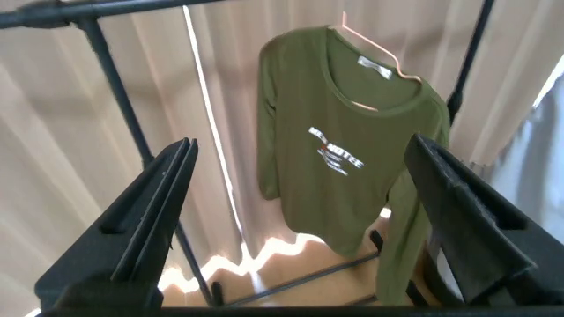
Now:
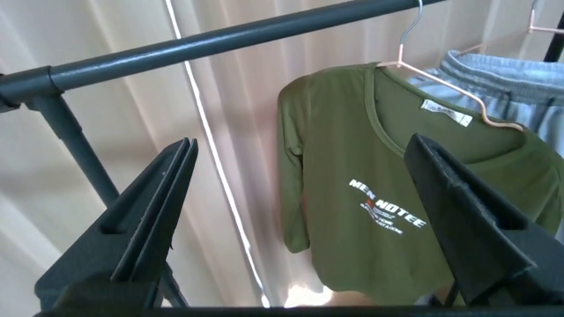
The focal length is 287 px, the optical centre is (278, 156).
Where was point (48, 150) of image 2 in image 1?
[73, 78]
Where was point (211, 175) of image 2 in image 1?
[203, 120]
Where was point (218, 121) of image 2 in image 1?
[211, 71]
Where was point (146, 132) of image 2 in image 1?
[153, 74]
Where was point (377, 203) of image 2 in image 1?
[328, 147]
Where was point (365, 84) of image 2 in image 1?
[320, 43]
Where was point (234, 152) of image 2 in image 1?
[224, 102]
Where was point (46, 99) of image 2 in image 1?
[89, 21]
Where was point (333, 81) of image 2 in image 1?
[298, 40]
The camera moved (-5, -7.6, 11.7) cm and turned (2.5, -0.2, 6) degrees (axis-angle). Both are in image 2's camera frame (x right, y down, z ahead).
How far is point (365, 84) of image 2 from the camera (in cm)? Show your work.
Match in image 1: (320, 43)
Lens distortion: small
Corrected for the turn = (320, 43) rotated by (-2.5, 0.2, -6) degrees = (309, 53)
Parallax in x = 309 − 365 = -56 px
Pixels from centre = 309 − 278 = 31 px
Depth = (focal length × move right − pixels from centre × move ahead) / parallax = (287 × (-5) − 31 × 11.7) / (-56) = (-1435 − 362.7) / (-56) = -1797.7 / (-56) = 32.1 cm
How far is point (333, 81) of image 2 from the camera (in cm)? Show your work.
Match in image 1: (298, 40)
Lens distortion: small
Corrected for the turn = (298, 40) rotated by (-2.5, 0.2, -6) degrees = (287, 53)
Parallax in x = 287 − 333 = -46 px
Pixels from centre = 287 − 278 = 9 px
Depth = (focal length × move right − pixels from centre × move ahead) / parallax = (287 × (-5) − 9 × 11.7) / (-46) = (-1435 − 105.3) / (-46) = -1540.3 / (-46) = 33.5 cm
